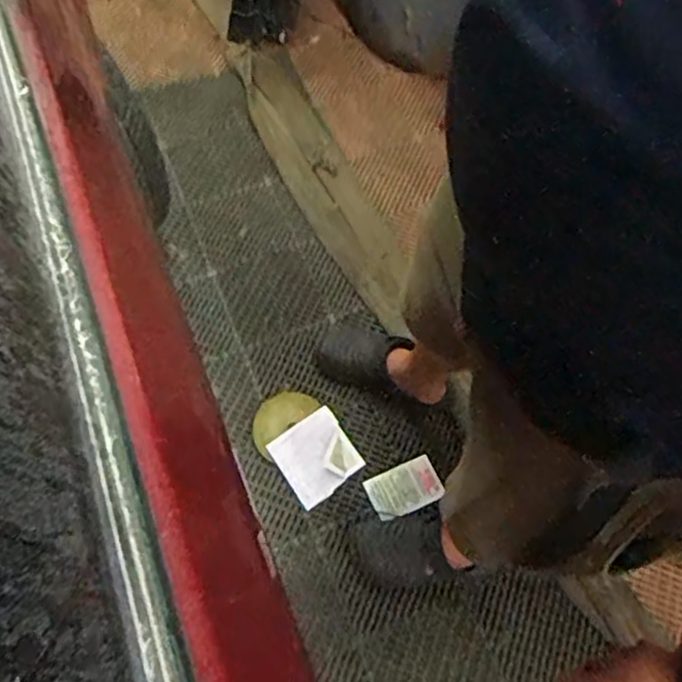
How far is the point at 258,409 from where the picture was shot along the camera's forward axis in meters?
1.413

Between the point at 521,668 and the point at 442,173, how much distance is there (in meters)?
1.105

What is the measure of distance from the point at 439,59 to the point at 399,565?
133.7cm

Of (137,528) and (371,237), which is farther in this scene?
(371,237)

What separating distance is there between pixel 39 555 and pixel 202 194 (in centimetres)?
153.5

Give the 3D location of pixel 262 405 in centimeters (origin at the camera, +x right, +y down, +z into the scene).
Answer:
(-16.0, 13.0, 141.8)

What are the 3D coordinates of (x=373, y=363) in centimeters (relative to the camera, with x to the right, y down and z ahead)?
(6.9, 4.5, 144.9)

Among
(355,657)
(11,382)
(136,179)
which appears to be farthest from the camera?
(136,179)

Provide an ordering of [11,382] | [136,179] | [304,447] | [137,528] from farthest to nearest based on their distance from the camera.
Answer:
1. [136,179]
2. [304,447]
3. [137,528]
4. [11,382]

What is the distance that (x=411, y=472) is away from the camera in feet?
4.443

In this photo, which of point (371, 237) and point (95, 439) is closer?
point (95, 439)

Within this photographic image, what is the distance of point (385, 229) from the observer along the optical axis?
1.641 meters

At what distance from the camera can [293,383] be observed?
56.78 inches

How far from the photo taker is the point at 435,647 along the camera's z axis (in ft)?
4.104

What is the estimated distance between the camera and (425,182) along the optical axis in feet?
5.540

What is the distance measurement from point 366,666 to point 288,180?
3.637ft

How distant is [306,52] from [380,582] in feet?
4.590

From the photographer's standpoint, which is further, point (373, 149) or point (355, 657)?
point (373, 149)

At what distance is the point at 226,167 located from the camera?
1.721 metres

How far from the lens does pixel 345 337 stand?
1.500 meters

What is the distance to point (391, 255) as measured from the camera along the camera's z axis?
5.286 feet

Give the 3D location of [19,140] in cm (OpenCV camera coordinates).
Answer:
(-19.8, -12.4, 42.3)

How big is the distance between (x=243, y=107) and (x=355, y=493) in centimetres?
106.8
